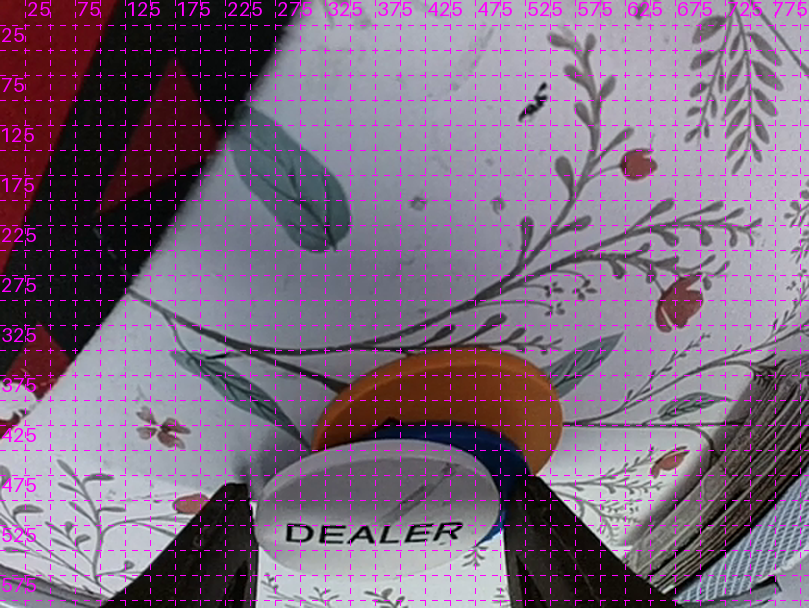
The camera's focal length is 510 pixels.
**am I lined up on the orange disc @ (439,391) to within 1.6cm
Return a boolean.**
False

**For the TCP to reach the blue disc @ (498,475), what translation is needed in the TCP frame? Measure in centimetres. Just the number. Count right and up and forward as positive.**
(+2.2, +1.0, -0.1)

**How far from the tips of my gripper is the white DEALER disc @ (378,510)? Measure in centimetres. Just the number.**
1.0

